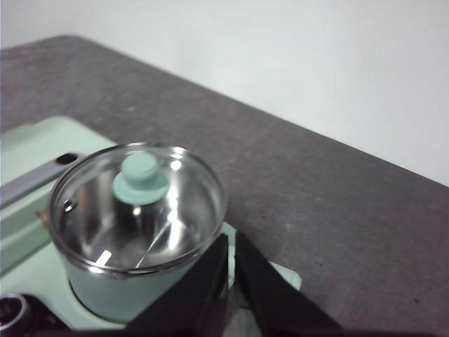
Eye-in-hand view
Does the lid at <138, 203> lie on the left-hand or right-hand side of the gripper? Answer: Should be left.
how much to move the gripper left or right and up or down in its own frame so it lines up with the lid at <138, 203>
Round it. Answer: Move 8cm to the left and 6cm down.
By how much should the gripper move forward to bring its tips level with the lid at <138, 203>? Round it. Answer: Roughly 14cm ahead of the tips.
